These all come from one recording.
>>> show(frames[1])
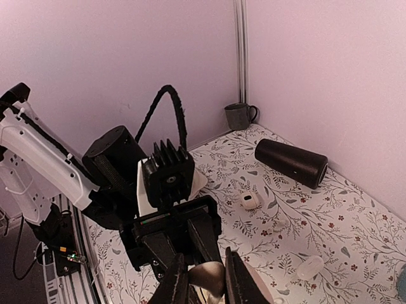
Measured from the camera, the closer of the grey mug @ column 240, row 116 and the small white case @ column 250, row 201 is the small white case.
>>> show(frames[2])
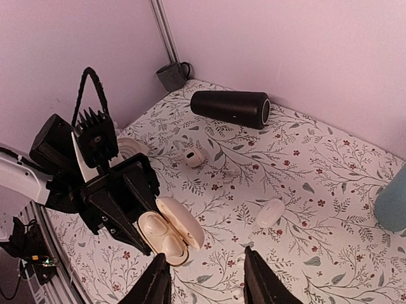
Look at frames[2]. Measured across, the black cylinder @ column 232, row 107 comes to 8 cm.
